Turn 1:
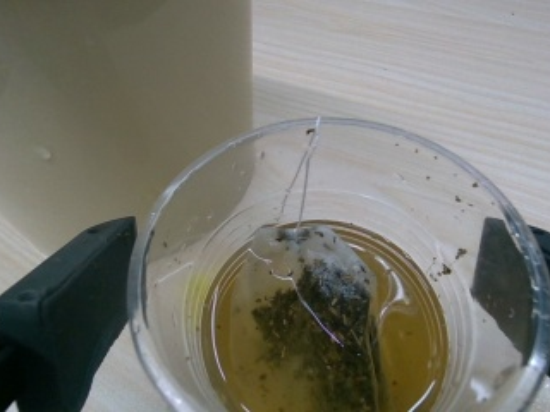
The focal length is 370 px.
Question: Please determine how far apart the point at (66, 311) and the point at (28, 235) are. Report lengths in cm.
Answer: 15.0 cm

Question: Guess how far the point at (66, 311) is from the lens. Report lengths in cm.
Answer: 5.8 cm

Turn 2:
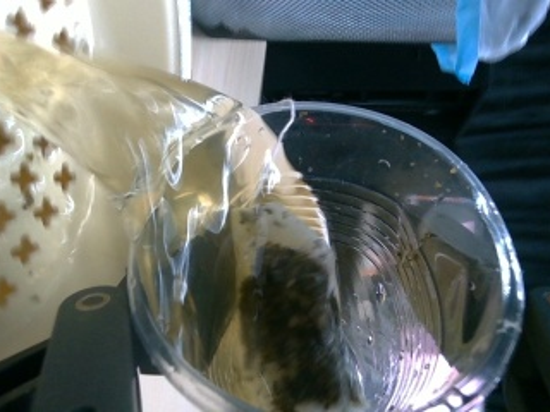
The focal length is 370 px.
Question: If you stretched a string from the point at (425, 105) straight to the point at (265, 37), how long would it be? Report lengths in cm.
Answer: 180.4 cm

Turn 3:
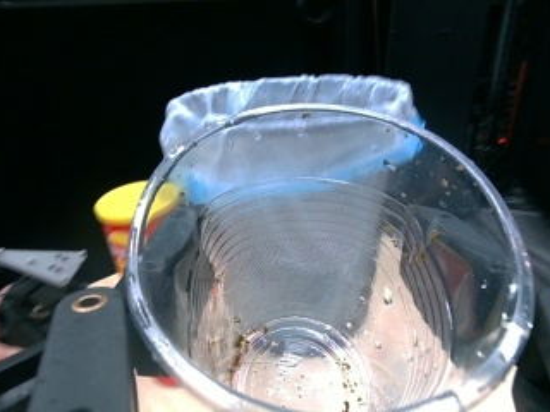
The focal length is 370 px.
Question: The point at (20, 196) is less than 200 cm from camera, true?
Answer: Yep

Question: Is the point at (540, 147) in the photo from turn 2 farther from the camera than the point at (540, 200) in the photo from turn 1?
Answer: Yep

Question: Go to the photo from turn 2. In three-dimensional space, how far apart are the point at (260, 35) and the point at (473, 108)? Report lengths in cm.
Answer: 168.4 cm

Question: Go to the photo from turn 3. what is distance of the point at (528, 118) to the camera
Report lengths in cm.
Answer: 182.9 cm

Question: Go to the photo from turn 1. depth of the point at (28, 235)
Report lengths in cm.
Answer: 18.0 cm

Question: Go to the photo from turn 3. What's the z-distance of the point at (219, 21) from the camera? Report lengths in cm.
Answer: 117.0 cm

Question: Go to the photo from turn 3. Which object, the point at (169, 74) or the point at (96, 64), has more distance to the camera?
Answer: The point at (169, 74)

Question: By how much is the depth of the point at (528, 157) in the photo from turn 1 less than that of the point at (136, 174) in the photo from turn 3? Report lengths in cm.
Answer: 89.6 cm

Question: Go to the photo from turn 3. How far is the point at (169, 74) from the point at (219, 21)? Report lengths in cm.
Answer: 24.6 cm

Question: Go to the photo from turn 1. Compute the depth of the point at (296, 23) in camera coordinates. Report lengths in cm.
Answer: 33.0 cm

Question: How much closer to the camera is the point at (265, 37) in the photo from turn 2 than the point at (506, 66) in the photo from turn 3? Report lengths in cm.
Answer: 142.1 cm

